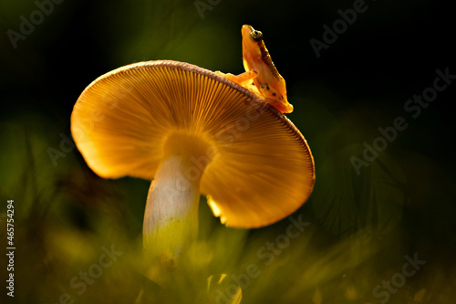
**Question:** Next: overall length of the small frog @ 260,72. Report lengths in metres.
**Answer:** 0.027 metres

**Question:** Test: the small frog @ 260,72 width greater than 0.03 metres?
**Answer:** No

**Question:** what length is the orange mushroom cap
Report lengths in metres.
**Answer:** 0.076 metres

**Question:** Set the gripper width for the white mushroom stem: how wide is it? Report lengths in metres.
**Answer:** 0.015 metres

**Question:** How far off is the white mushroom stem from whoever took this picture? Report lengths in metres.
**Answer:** 0.170 metres

